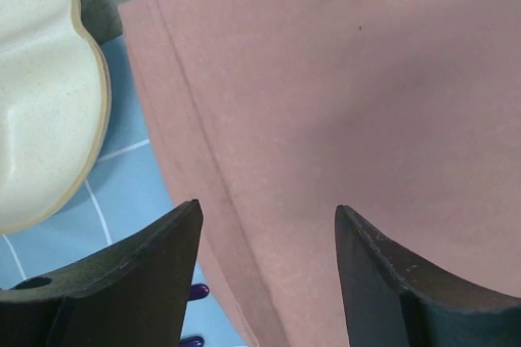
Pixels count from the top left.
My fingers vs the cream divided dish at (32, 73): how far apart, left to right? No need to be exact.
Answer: Left: 16 centimeters.
